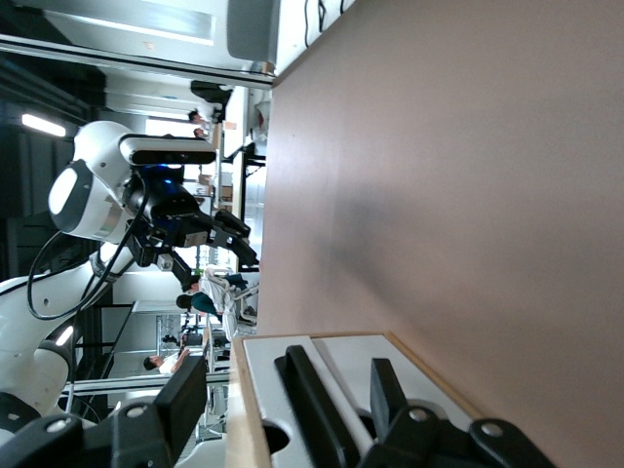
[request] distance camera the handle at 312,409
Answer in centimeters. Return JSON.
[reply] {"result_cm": 29}
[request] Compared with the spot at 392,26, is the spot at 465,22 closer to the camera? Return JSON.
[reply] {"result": true}
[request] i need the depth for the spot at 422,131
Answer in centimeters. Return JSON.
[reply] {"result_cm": 44}
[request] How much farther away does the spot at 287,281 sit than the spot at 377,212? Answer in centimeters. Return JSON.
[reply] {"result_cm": 50}
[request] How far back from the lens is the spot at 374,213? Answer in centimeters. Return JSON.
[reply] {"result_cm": 55}
